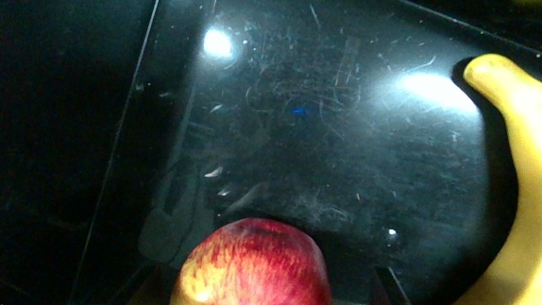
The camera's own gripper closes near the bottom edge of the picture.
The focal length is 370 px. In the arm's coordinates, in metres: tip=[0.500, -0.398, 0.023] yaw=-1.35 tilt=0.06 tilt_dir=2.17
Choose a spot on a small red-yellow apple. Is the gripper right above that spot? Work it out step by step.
Small red-yellow apple: at (251, 299)
Where the gripper would land: (267, 293)
Gap right in the picture ~ 0.000 m
Gap up in the picture ~ 0.016 m
Picture right, in the arm's axes = (cos(yaw), sin(yaw)) = (cos(-1.35), sin(-1.35)) = (0.219, -0.976)
Picture up, in the arm's axes = (-sin(yaw), cos(yaw)) = (0.976, 0.219)
Move = gap right * picture right + gap up * picture up = 0.000 * (0.219, -0.976) + 0.016 * (0.976, 0.219) = (0.016, 0.004) m
Target = tip + move = (0.500, -0.398) + (0.016, 0.004) = (0.516, -0.394) m
Distance to move = sqrt(0.016**2 + 0.004**2) = 0.016 m
Lined up (within 0.02 m)? 0.016 < 0.02, so yes
